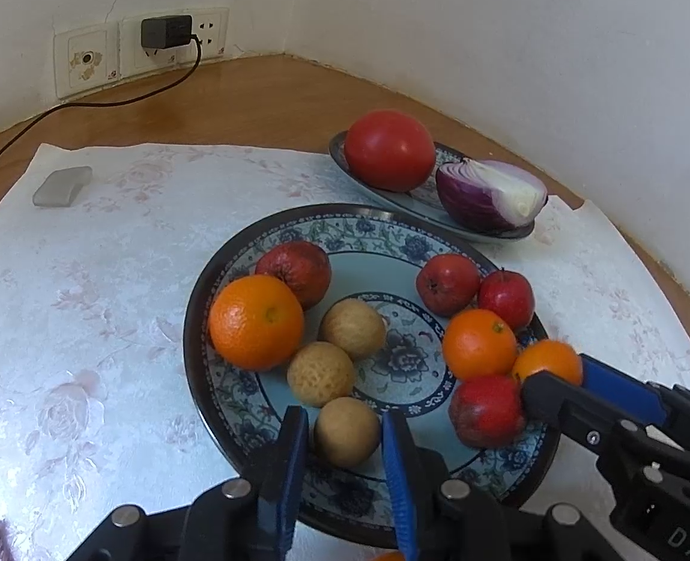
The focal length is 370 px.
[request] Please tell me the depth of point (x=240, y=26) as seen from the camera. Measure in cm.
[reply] 47 cm
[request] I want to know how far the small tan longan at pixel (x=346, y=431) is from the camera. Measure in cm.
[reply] 11 cm
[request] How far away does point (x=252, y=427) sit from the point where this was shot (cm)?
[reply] 12 cm
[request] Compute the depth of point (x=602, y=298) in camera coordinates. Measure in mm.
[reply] 257 mm
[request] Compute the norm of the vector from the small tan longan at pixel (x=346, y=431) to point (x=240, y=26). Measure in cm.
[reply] 61 cm
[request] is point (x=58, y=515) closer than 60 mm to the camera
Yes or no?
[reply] no
